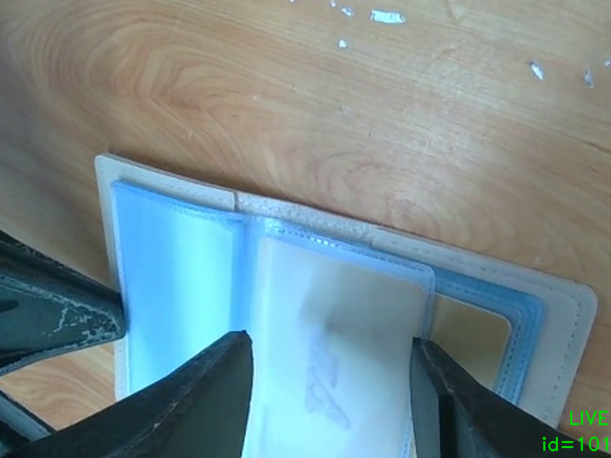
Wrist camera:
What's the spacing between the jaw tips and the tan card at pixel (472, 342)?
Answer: 38 millimetres.
